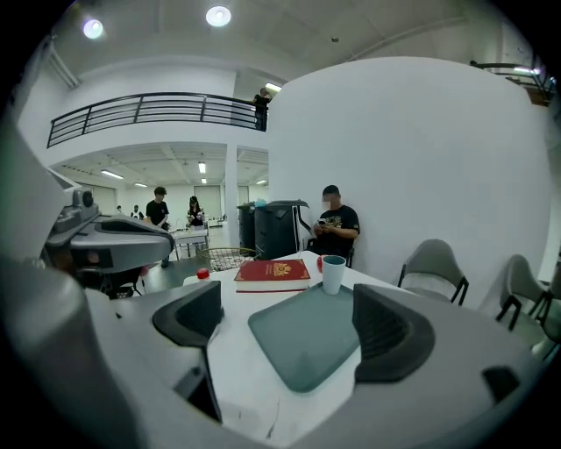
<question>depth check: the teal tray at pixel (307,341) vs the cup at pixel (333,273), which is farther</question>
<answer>cup</answer>
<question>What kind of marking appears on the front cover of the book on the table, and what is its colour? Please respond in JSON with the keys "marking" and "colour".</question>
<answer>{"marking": "an emblem-like design", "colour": "gold"}</answer>
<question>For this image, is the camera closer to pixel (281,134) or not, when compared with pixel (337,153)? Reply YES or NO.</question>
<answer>NO.</answer>
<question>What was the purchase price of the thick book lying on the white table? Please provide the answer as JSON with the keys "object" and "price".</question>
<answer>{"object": "thick book", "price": "cannot be determined from the photo"}</answer>
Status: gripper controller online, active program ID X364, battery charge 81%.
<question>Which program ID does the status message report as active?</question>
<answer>Program ID X364</answer>
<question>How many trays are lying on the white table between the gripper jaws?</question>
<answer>One tray</answer>
